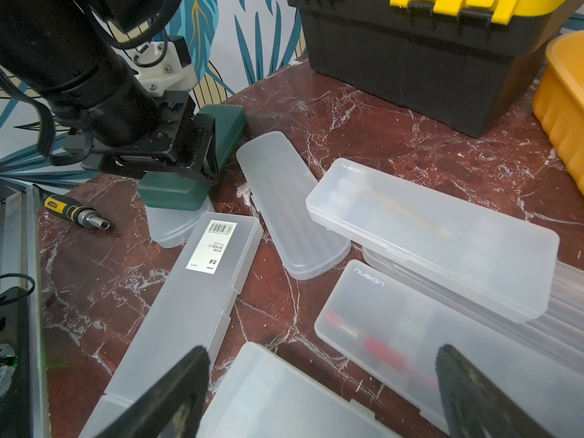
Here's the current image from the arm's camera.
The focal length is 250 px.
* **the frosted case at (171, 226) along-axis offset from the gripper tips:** 19cm
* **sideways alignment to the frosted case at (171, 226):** left by 18cm
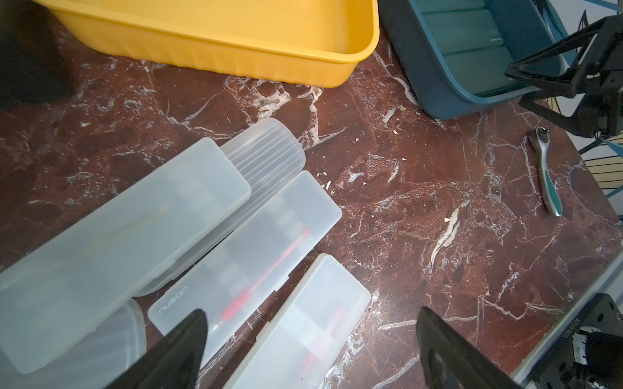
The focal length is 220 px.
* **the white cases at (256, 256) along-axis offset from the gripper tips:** 11cm
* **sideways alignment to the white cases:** left by 6cm
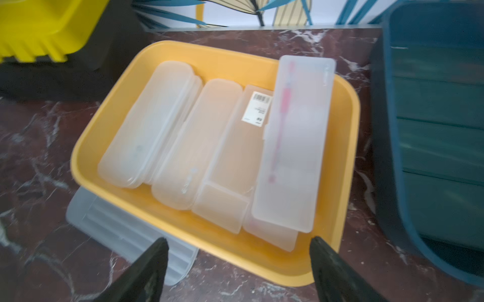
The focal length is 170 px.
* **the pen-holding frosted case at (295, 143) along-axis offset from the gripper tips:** 12cm
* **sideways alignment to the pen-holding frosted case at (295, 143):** right by 7cm
